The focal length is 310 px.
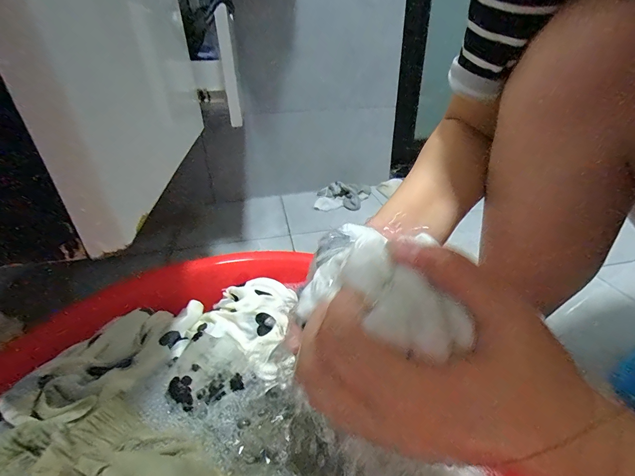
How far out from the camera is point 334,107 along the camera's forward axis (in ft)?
3.041

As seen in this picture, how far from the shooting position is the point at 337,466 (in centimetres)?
25.0

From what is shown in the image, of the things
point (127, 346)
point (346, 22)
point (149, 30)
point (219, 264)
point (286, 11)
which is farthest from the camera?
point (346, 22)

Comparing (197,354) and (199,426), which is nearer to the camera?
(199,426)

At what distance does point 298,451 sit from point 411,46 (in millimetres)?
1019

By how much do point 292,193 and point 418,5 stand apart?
630 millimetres

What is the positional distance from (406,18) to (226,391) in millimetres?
958

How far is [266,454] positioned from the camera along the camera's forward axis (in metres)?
0.262

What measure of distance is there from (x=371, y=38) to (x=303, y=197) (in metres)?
0.482

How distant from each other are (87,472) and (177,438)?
11.2 centimetres

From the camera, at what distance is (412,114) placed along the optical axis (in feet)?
3.445

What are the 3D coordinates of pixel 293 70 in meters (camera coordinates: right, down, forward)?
(-0.062, -0.440, 0.815)

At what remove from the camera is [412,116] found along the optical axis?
3.458 feet

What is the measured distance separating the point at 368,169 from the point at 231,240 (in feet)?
1.707

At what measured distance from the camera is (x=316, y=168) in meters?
1.003

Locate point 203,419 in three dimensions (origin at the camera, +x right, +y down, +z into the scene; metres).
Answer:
(-0.104, 0.166, 0.283)

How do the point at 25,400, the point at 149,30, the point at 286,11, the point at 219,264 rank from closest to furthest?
the point at 25,400 < the point at 219,264 < the point at 149,30 < the point at 286,11

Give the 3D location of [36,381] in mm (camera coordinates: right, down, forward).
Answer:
(-249, 127, 275)

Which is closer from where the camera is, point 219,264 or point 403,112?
point 219,264

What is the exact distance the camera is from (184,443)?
26.4cm

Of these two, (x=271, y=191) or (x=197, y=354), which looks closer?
(x=197, y=354)

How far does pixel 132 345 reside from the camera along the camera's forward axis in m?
0.344

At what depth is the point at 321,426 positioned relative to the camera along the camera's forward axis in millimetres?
275
